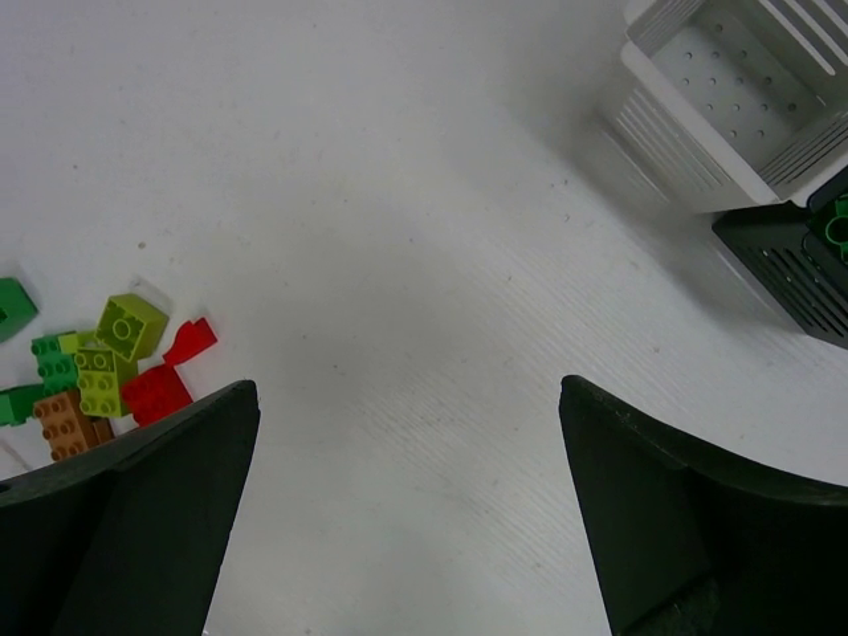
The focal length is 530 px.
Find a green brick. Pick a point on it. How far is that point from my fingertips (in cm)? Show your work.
Where the fingertips would meet: at (408, 389), depth ≈ 14.9 cm
Green brick: at (130, 327), depth ≈ 33.0 cm
Ahead = object depth - fingertip depth = 33.0 - 14.9 = 18.1 cm
Right of the fingertips ≈ -18.3 cm
Down from the fingertips ≈ -1.5 cm
Distance = sqrt(ahead^2 + right^2 + down^2) = sqrt(18.1^2 + (-18.3)^2 + (-1.5)^2) = 25.8 cm
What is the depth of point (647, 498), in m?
0.090
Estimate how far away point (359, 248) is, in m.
0.309
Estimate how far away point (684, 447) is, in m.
0.091
